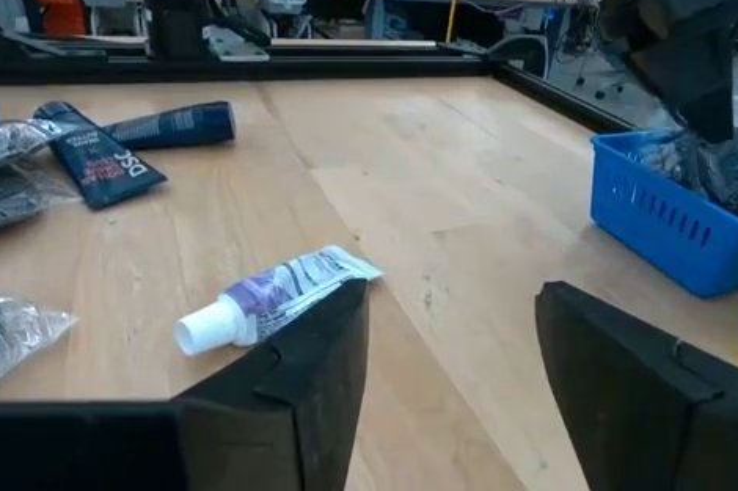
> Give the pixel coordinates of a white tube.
(274, 298)
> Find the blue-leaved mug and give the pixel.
Not in view.
